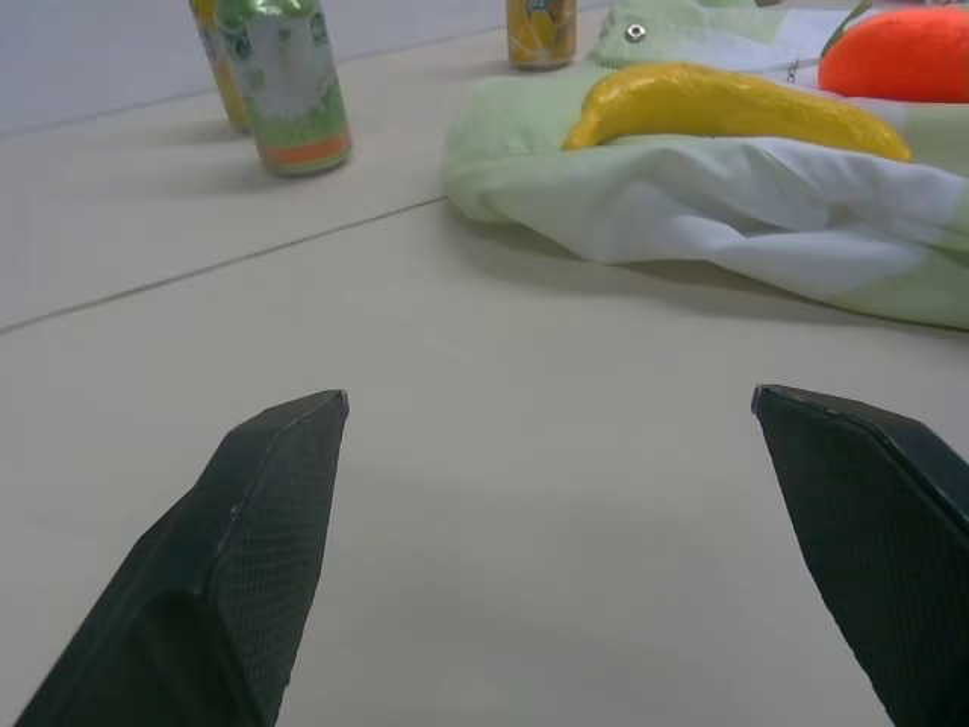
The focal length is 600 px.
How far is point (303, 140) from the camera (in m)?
0.369
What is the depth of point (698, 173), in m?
0.225
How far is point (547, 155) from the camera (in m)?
0.264
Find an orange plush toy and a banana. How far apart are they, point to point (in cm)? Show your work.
Orange plush toy: pixel (933, 56), depth ≈ 29.0 cm
Banana: pixel (691, 99), depth ≈ 27.4 cm
Difference in the image plane ≈ 12.8 cm
Depth difference = 29.0 - 27.4 = 1.6 cm
Straight-line distance = √(difference in the image plane² + depth difference²) = √(12.8² + 1.6²) = 12.9 cm
